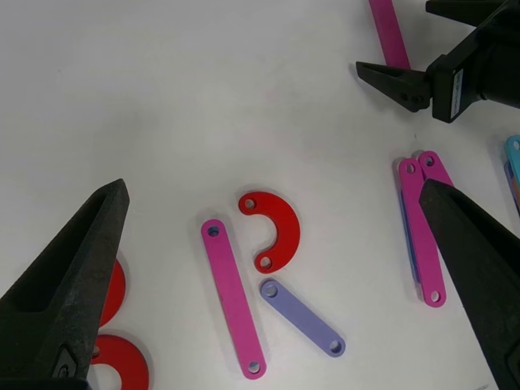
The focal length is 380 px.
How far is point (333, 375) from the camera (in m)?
0.314
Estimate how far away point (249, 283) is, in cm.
31.4
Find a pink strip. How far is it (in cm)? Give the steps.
Pixel: (229, 286)
Endpoints: (209, 220), (257, 378)
Span in the image = √((257 - 209)² + (378 - 220)²) = 165 px
Actual span ≈ 13.2 cm
Distance = focal length × actual span / span in the image = 380 × 13.2 / 165 = 30.4 cm
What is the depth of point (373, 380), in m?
0.318
